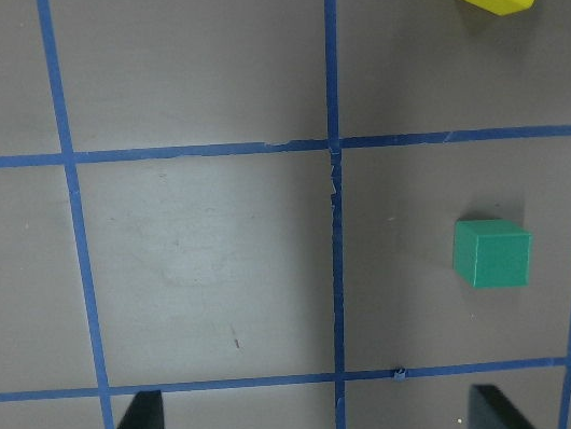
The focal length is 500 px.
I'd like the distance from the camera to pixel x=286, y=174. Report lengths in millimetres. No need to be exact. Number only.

460

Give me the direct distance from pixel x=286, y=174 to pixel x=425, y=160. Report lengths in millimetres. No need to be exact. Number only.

129

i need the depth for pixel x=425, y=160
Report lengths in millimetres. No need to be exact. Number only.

463

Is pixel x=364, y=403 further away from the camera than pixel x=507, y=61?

yes

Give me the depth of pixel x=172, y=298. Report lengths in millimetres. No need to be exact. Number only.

486

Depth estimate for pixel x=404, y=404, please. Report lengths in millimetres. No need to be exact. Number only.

529

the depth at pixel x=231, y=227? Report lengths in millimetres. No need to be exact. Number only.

470

